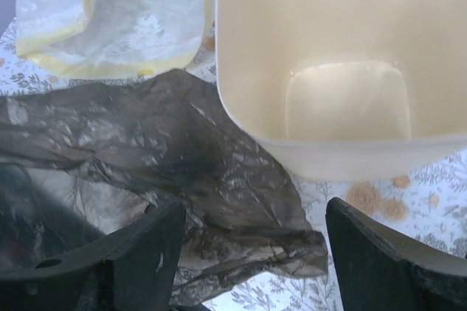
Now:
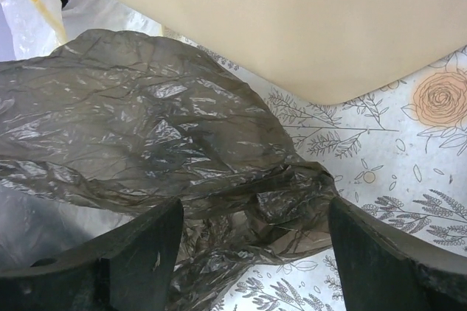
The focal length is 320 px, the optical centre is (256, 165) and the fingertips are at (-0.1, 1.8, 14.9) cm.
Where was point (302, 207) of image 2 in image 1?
[309, 252]
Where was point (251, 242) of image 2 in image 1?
[273, 260]
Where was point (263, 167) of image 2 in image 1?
[294, 226]
